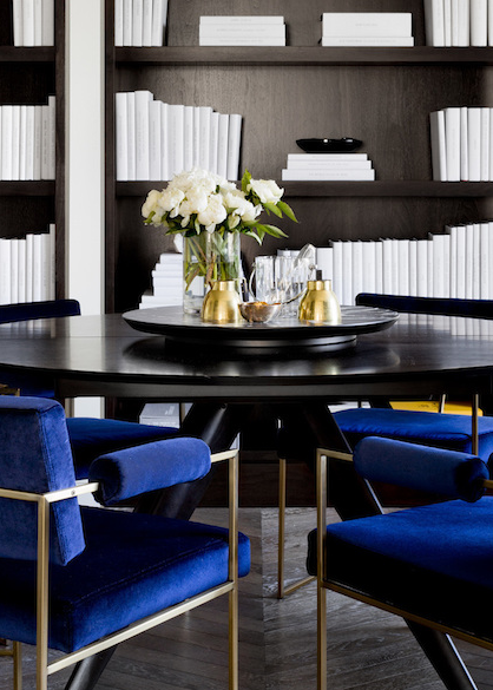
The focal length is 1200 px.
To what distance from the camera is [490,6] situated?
4261 millimetres

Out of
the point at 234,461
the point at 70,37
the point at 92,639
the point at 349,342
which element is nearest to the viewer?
the point at 92,639

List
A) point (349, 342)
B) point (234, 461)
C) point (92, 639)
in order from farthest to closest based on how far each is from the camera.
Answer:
point (349, 342) > point (234, 461) > point (92, 639)

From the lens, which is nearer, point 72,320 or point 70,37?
point 72,320

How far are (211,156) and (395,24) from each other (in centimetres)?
83

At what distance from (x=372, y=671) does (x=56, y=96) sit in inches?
92.4

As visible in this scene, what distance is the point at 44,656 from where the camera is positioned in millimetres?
1936

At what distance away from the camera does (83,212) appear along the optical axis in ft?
14.3

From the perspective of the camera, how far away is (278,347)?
2753 mm

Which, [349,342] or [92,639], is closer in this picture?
[92,639]

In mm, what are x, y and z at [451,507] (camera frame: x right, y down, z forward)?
(417, 329, 2484)

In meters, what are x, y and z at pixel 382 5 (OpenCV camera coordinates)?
(0.53, -1.32, 4.57)

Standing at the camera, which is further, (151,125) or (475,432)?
(151,125)

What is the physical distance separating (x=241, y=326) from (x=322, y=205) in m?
1.95

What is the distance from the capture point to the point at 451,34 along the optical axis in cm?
429

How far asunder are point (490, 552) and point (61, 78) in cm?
272

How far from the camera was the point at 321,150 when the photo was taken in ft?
14.5

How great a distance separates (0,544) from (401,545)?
2.38ft

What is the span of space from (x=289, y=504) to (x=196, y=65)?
1.71 metres

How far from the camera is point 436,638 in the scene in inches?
99.9

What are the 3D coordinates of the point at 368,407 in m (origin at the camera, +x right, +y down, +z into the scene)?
(0.39, 0.20, 3.86)

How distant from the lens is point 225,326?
2.79 m

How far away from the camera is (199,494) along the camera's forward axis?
10.0 ft
